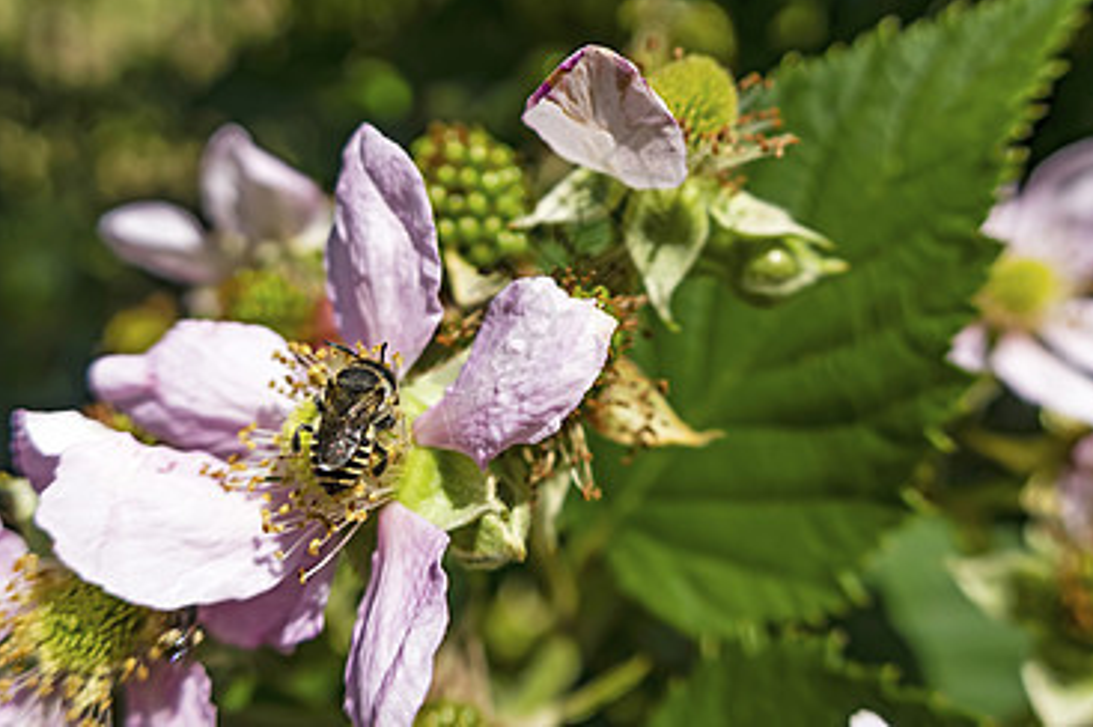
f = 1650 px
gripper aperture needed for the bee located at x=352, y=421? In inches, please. 0.2 in, roughly.
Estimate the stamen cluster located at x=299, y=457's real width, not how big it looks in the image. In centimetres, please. I'd put it at 1.2 cm.
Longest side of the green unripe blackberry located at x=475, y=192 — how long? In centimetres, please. Probably 1.2 cm.
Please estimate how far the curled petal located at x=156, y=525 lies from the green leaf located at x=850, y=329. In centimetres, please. Roughly 5.9 cm.
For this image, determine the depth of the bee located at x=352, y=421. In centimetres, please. The bee located at x=352, y=421 sits about 11.8 cm away.
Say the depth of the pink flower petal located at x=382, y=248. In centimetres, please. About 11.9 cm from the camera.
